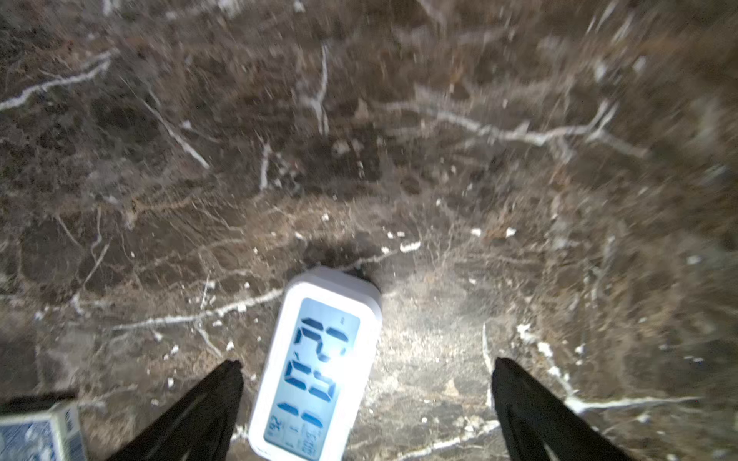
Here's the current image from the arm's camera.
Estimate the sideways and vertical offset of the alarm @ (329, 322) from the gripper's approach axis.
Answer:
Left: 24mm; down: 58mm
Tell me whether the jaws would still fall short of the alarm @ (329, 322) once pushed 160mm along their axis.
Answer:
No
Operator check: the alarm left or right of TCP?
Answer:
Left
